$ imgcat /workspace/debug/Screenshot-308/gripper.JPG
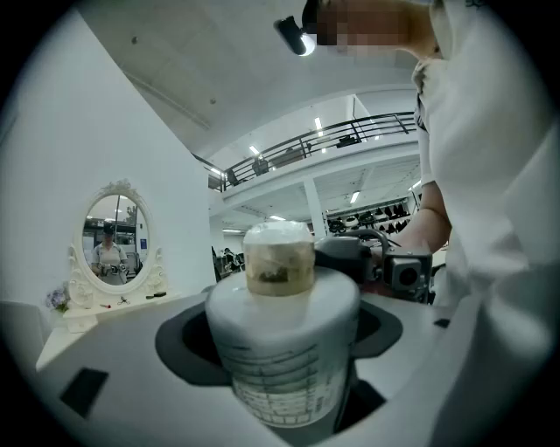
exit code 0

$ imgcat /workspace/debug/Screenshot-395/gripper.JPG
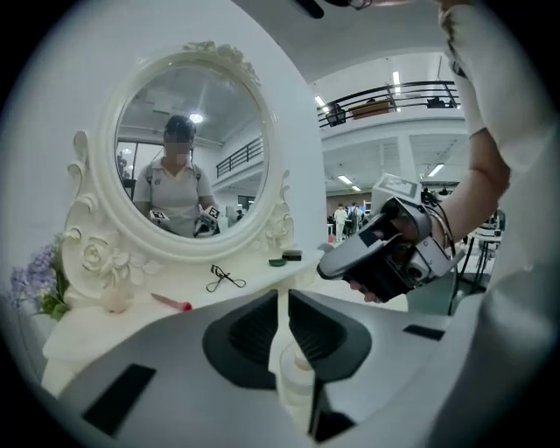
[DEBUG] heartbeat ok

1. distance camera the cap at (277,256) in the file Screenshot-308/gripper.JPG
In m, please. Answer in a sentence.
The distance from the camera to the cap at (277,256) in the file Screenshot-308/gripper.JPG is 0.071m.
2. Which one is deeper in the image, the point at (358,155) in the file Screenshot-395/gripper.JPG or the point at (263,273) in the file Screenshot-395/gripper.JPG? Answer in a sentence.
As for the point at (263,273) in the file Screenshot-395/gripper.JPG and the point at (358,155) in the file Screenshot-395/gripper.JPG, the farther away is the point at (358,155) in the file Screenshot-395/gripper.JPG.
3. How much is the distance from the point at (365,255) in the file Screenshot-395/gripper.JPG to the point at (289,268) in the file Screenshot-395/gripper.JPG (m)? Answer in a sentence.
The point at (289,268) in the file Screenshot-395/gripper.JPG lies at a distance from the point at (365,255) in the file Screenshot-395/gripper.JPG of about 0.255m.
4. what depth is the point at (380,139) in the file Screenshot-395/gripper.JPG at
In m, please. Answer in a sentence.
The point at (380,139) in the file Screenshot-395/gripper.JPG is at a depth of 1.839m.
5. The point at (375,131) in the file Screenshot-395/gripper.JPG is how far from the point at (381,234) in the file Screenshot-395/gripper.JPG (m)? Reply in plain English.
Straight-line distance, the point at (381,234) in the file Screenshot-395/gripper.JPG to the point at (375,131) in the file Screenshot-395/gripper.JPG: 2.953m.
